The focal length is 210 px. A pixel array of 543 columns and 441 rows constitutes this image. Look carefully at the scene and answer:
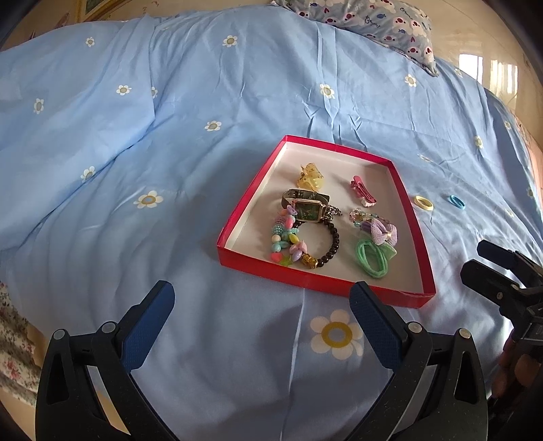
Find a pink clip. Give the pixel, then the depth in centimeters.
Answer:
[362,192], 27.5 centimeters

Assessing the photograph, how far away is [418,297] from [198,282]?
0.208 m

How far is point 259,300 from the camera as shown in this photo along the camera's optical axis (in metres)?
0.176

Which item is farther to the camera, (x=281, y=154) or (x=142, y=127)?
(x=142, y=127)

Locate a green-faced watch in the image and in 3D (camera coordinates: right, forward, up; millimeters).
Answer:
(307, 207), at (49, 222, 16)

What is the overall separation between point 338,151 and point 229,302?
0.323 meters

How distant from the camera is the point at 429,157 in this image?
0.419m

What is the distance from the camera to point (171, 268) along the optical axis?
208 millimetres

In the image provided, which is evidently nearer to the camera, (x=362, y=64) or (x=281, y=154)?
(x=281, y=154)

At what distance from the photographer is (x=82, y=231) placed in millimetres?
246

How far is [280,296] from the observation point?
0.580ft

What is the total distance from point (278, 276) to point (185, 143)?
0.428 m

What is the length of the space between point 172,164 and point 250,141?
0.604 feet

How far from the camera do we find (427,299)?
138mm

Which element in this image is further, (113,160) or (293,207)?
(113,160)

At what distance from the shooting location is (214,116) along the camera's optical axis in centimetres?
53.0

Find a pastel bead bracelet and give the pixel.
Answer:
(283,239)

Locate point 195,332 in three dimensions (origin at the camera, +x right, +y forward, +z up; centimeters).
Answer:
(-5.8, 15.9, -9.6)

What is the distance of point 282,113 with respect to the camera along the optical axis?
0.498 metres

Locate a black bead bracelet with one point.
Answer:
(331, 242)

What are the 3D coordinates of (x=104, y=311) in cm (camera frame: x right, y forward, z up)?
(-17.1, 16.5, -9.7)
